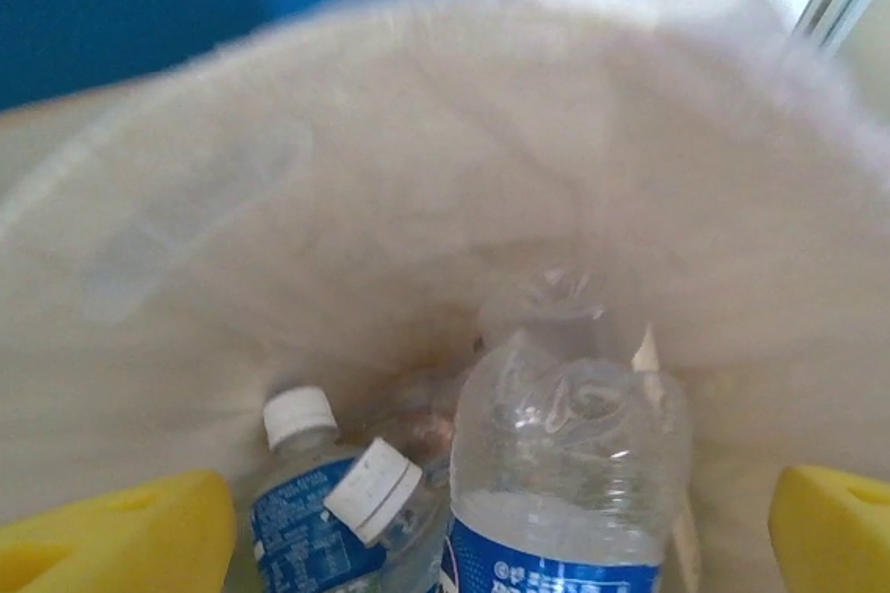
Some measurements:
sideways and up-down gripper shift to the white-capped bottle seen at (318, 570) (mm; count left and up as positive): [68, -131]
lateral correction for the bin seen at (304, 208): left
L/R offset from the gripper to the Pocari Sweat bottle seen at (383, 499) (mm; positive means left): 41
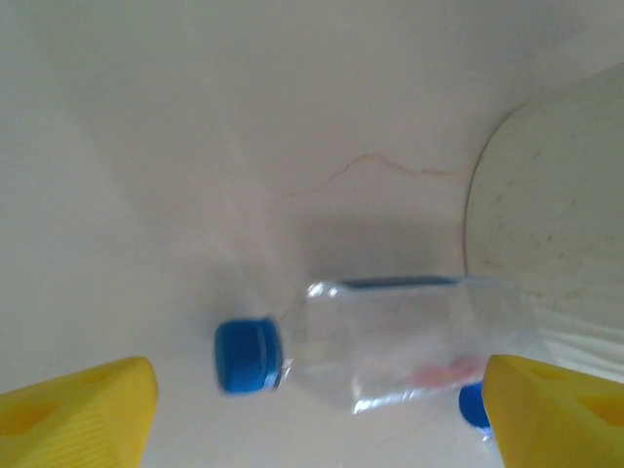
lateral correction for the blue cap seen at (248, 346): left
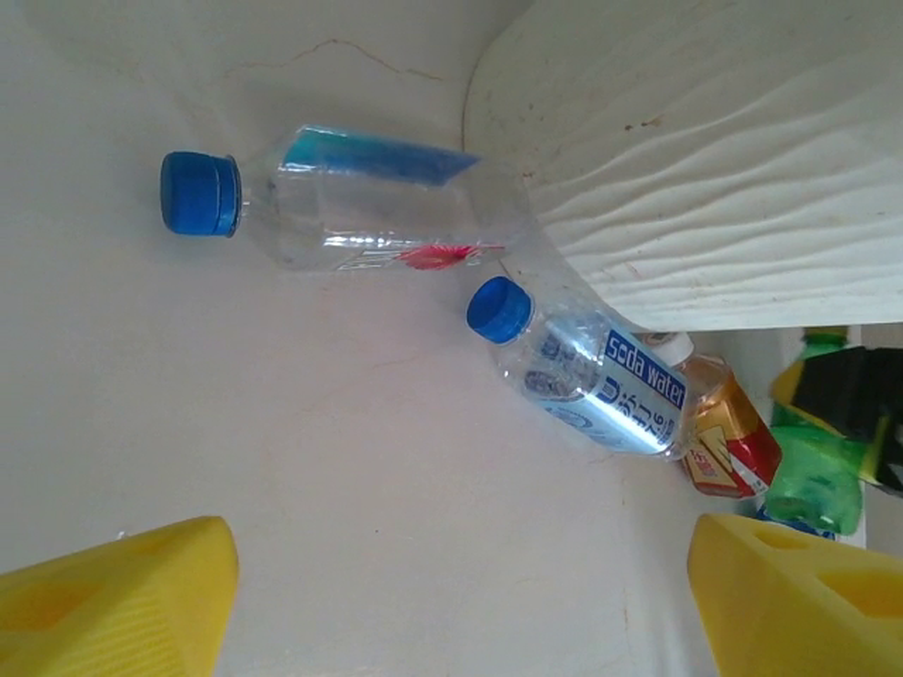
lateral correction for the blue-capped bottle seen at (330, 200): left
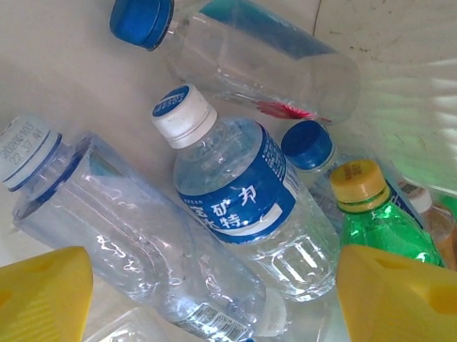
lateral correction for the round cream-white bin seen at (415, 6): right
